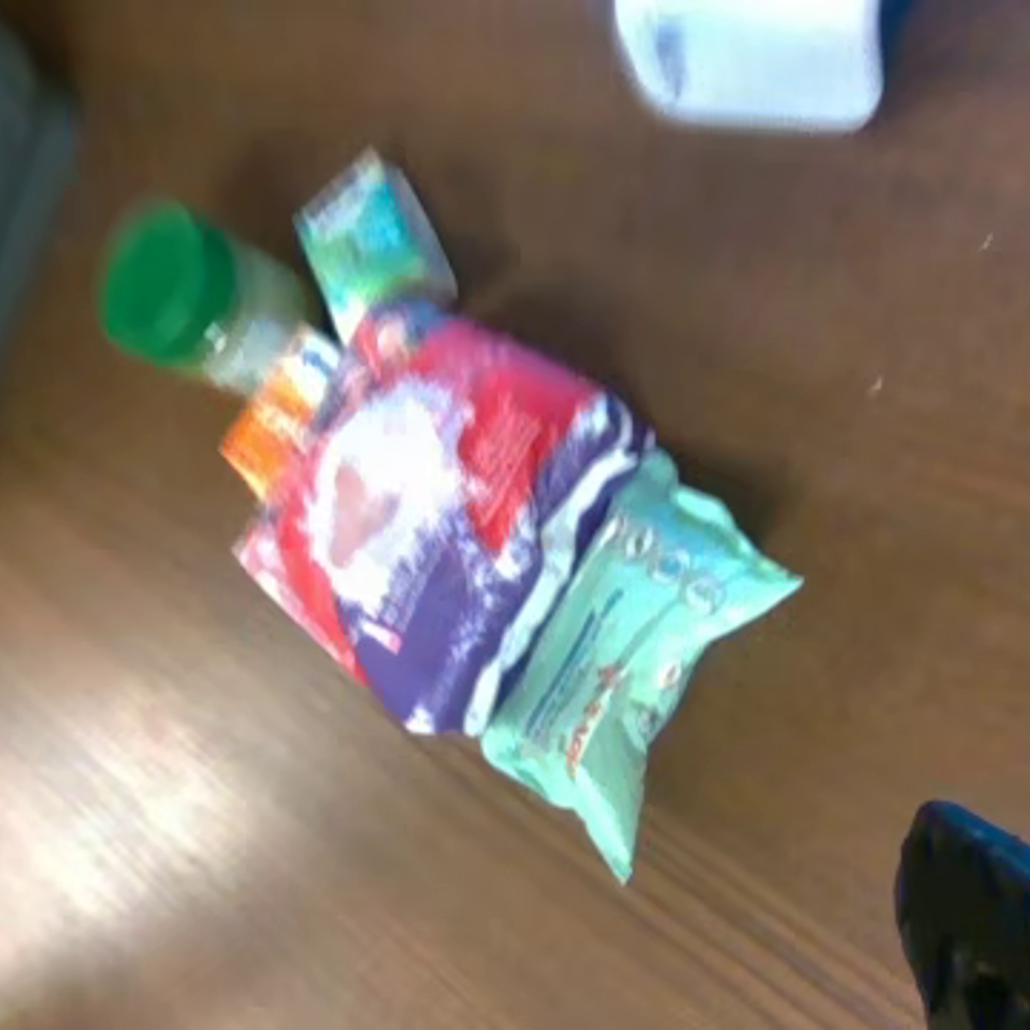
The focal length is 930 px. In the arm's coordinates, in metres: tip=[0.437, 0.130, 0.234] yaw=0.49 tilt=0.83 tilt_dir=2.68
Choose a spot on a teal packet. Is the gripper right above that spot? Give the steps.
Teal packet: at (673, 585)
Where the gripper would land: (833, 760)
Offset right in the image ≈ -0.036 m
Offset up in the image ≈ 0.054 m
Image right, in the arm's axes = (cos(yaw), sin(yaw)) = (cos(0.49), sin(0.49)) = (0.882, 0.471)
Image up, in the arm's axes = (-sin(yaw), cos(yaw)) = (-0.471, 0.882)
Move = offset right * image right + offset up * image up = -0.036 * (0.882, 0.471) + 0.054 * (-0.471, 0.882) = (-0.057, 0.031) m
Target = tip + move = (0.437, 0.130) + (-0.057, 0.031) = (0.380, 0.161) m
Distance to move = sqrt((-0.057)^2 + 0.031^2) = 0.065 m
Lined up (within 0.02 m)? 0.065 >= 0.02, so no
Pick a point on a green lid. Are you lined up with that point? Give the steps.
Green lid: at (173, 273)
Where the gripper would land: (833, 760)
Offset right in the image ≈ -0.235 m
Offset up in the image ≈ 0.199 m
Image right, in the arm's axes = (cos(yaw), sin(yaw)) = (cos(0.49), sin(0.49)) = (0.882, 0.471)
Image up, in the arm's axes = (-sin(yaw), cos(yaw)) = (-0.471, 0.882)
Move = offset right * image right + offset up * image up = -0.235 * (0.882, 0.471) + 0.199 * (-0.471, 0.882) = (-0.301, 0.065) m
Target = tip + move = (0.437, 0.130) + (-0.301, 0.065) = (0.136, 0.195) m
Distance to move = sqrt((-0.301)^2 + 0.065^2) = 0.308 m
Lined up (within 0.02 m)? 0.308 >= 0.02, so no
